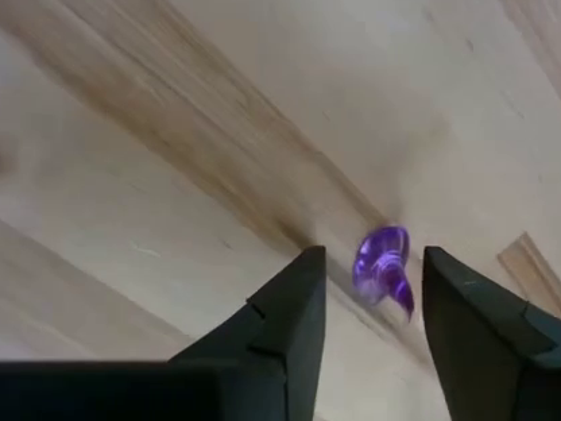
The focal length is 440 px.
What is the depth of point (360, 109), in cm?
10.2
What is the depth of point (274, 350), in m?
0.060
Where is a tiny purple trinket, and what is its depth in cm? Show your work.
Pixel: (385, 270)
Edges: (352, 276), (404, 272)
Apparent size = √((404 − 352)² + (276 − 272)²) = 52 px
Real size ≈ 1.4 cm
Depth = focal length × real size / apparent size = 440 × 1.4 / 52 = 11.8 cm
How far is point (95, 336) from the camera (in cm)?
10.9
